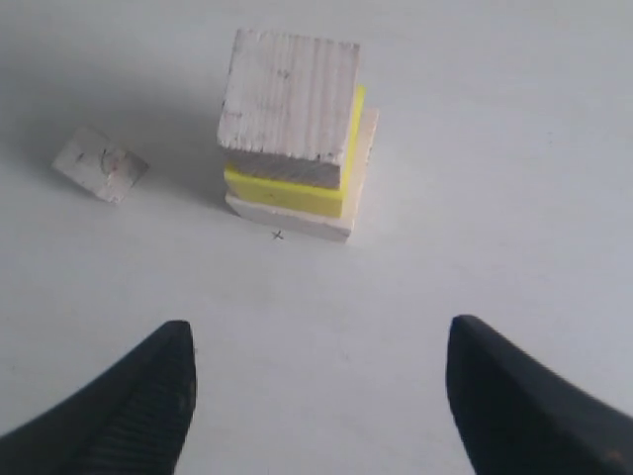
**Does the small cube at pixel (91, 160) stretch wider than 2 cm? Yes or no?**
Yes.

